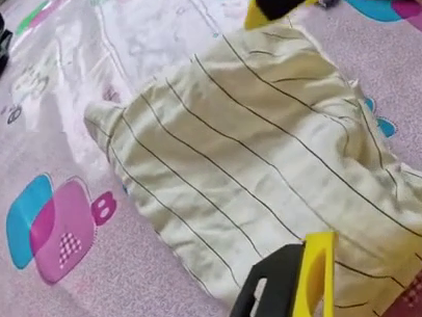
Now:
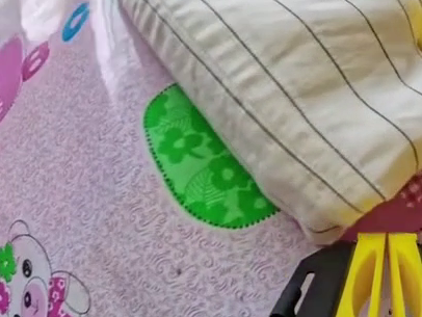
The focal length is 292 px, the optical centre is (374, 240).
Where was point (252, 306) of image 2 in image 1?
out of view
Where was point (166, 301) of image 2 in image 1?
out of view
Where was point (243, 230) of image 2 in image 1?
out of view
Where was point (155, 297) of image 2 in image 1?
out of view
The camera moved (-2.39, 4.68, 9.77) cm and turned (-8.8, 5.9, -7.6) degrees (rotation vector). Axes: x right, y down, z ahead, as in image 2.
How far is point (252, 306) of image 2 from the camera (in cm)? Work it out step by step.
Same point in image 1: out of view, so can't triangulate
Estimated depth: about 16.0 cm
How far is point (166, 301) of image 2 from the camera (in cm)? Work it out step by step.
Same point in image 1: out of view, so can't triangulate
Estimated depth: about 14.5 cm
